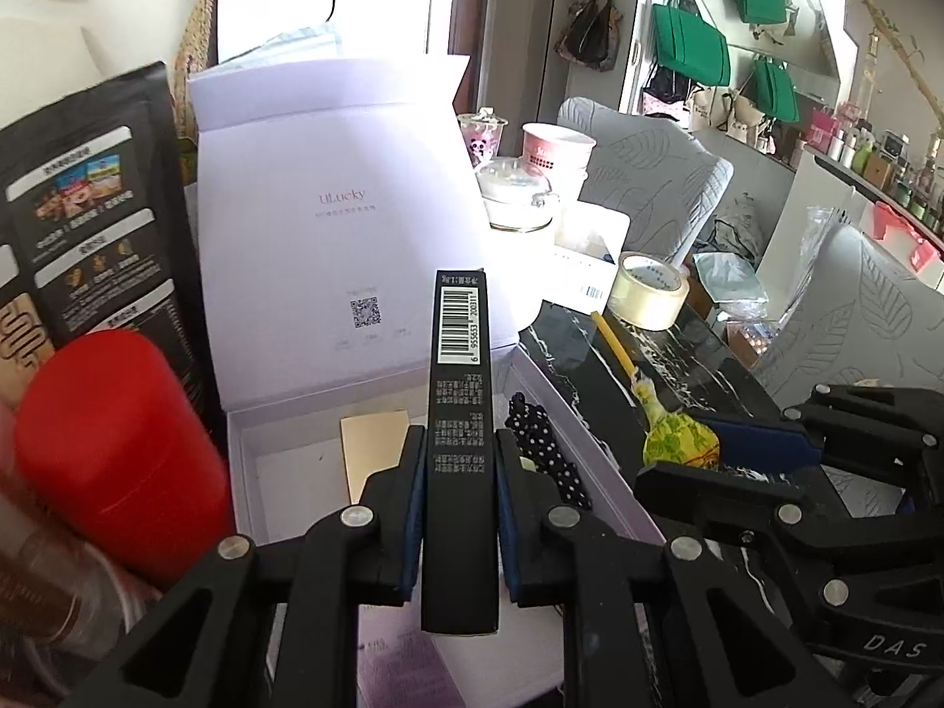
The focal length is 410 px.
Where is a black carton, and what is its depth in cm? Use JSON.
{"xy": [459, 415], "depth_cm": 11.0}
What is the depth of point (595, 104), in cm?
71.6
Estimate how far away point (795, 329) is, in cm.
44.8
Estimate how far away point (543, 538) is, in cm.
7.5
